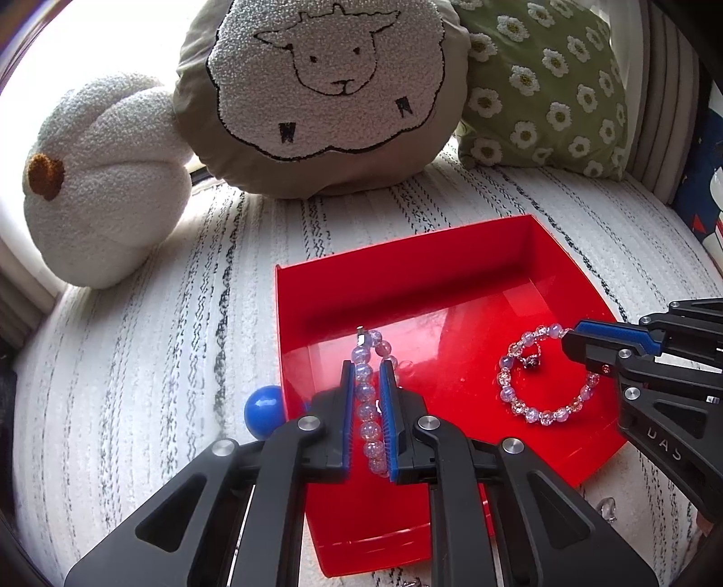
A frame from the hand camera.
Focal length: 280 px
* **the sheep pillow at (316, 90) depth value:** 8.1 inches
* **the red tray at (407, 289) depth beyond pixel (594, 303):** 2.8 inches
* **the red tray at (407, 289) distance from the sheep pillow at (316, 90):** 8.1 inches
